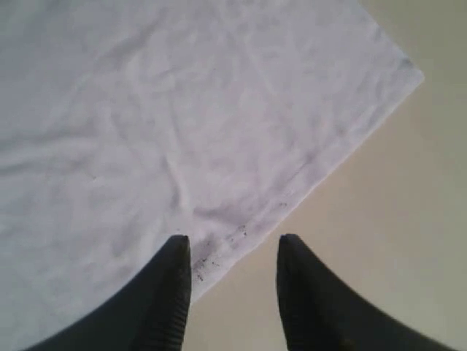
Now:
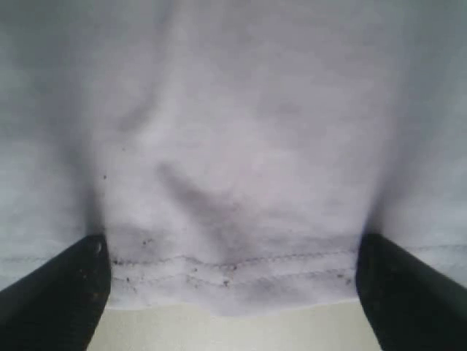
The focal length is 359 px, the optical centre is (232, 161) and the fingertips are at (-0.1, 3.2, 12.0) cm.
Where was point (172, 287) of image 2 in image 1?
[228, 253]
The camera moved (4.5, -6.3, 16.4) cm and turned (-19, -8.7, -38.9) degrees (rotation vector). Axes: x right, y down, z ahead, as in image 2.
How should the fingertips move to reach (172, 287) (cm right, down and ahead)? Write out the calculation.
In image 1: (228, 253)
Lens distortion: small
Without the rotation = (228, 253) rotated by (19, 8.7, 38.9) degrees = (262, 136)
Disparity in y = 136 − 287 = -151 px
Pixels from centre = 136 − 161 = -25 px
Depth = (focal length × move down − pixels from centre × move ahead) ÷ disparity = (359 × (-6.3) − (-25) × 16.4) ÷ (-151) = (-2261.7 − (-410)) ÷ (-151) = -1851.7 ÷ (-151) = 12.3 cm
Right of the camera = (x − centre x) × depth ÷ focal length = (172 − 232) × 12.3 ÷ 359 = -2.1 cm
Down from the camera = (y − centre y) × depth ÷ focal length = (287 − 161) × 12.3 ÷ 359 = 4.3 cm
Offset = (right, down, depth) − fingertips = (-2.1, 4.3, 12.3) − (-0.1, 3.2, 12.0) = (-2.0, 1.1, 0.3) cm
Between the fingers? maybe
